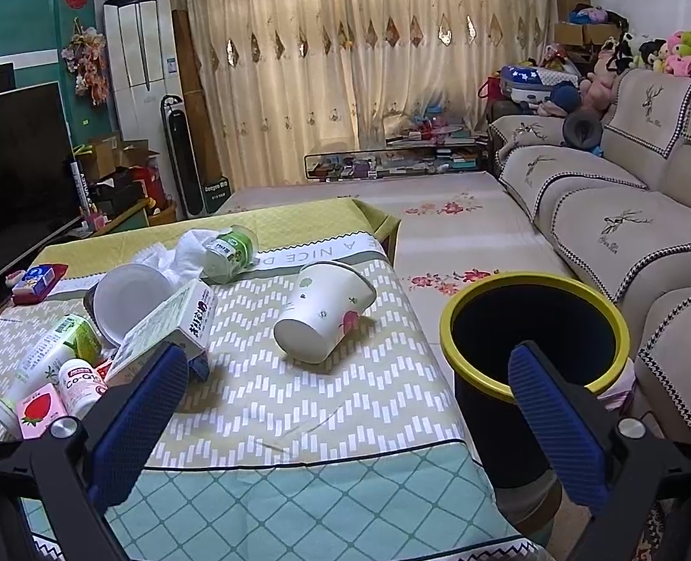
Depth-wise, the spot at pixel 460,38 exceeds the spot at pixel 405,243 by 0.69 m.
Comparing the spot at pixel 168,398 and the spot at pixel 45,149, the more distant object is the spot at pixel 45,149.
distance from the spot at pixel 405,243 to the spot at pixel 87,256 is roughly 1.31 m
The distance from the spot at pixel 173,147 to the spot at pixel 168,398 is 2.65 m.
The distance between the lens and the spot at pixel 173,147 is 2.33 m.
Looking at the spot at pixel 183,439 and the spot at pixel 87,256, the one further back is the spot at pixel 87,256.
